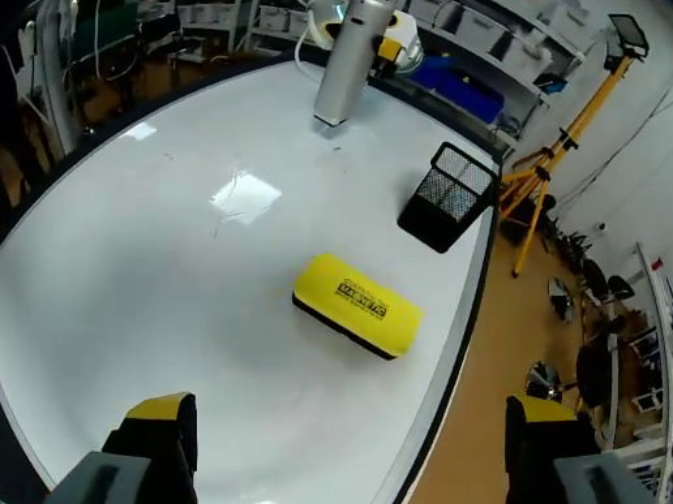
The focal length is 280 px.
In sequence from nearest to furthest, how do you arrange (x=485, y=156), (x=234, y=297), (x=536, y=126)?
(x=234, y=297), (x=485, y=156), (x=536, y=126)

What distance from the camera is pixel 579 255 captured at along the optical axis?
73.19 inches

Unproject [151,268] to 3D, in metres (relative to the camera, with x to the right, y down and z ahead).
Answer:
(-0.181, 0.011, 0.225)

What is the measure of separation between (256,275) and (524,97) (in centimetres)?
228.6

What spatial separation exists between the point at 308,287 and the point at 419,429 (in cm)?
16.0

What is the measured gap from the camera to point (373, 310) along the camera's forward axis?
224 mm

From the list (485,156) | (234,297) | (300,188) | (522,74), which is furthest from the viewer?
(522,74)

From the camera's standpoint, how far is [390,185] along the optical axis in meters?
0.370

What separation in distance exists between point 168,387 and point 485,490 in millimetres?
1349

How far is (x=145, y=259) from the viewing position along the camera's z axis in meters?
0.228

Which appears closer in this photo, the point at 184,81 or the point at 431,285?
the point at 431,285

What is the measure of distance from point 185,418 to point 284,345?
14.9 centimetres

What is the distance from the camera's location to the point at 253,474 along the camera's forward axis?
0.149 m

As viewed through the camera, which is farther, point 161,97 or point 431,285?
point 161,97

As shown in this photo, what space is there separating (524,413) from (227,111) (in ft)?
1.678

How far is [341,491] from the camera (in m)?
0.153

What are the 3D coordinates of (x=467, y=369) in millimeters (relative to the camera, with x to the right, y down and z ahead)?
(601, 529, 1075)

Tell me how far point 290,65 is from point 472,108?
53.65 inches

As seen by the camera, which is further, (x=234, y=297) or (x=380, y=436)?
(x=234, y=297)

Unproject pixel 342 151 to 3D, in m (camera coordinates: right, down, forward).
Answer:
(0.007, -0.150, 0.391)

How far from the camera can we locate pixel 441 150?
0.898ft

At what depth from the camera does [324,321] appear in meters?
0.237

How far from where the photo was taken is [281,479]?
15.1 centimetres
